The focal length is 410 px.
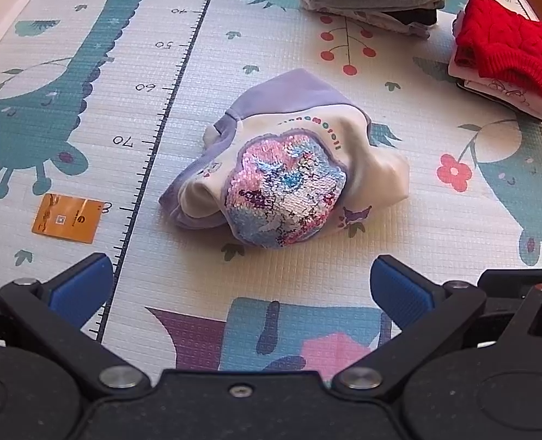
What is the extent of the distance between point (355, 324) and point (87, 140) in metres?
0.417

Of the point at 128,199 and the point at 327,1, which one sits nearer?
the point at 128,199

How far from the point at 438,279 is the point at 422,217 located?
0.084 m

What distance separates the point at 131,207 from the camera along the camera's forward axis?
0.471 meters

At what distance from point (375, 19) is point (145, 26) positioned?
0.416 metres

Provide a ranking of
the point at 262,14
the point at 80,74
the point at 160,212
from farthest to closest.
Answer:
1. the point at 262,14
2. the point at 80,74
3. the point at 160,212

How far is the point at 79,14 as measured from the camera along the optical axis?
63.8 cm

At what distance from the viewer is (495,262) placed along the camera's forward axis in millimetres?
475

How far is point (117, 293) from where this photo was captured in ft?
1.385

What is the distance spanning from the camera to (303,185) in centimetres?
41.0

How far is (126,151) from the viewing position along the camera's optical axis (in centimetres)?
50.6

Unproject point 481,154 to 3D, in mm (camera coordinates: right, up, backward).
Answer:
(323, 90, -554)

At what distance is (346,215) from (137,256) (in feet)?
0.787

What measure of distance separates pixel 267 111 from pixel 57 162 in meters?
0.290

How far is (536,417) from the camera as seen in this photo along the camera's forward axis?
49 millimetres

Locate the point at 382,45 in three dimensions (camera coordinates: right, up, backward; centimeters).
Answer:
(20.1, 30.0, -64.8)

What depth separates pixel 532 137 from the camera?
581 mm

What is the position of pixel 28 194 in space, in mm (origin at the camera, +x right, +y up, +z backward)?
(-317, 25, -463)

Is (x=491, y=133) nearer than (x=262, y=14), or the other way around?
(x=491, y=133)

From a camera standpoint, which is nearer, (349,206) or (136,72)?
(349,206)

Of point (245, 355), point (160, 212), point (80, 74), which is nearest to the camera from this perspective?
point (245, 355)

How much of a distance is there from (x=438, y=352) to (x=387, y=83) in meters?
0.605

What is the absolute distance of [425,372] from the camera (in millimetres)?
62
